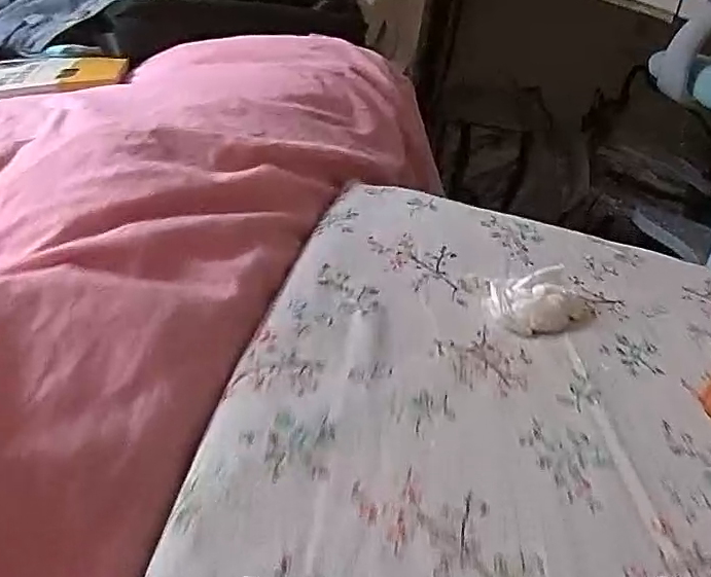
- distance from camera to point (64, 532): 198 mm
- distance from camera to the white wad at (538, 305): 350 mm
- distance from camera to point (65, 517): 202 mm
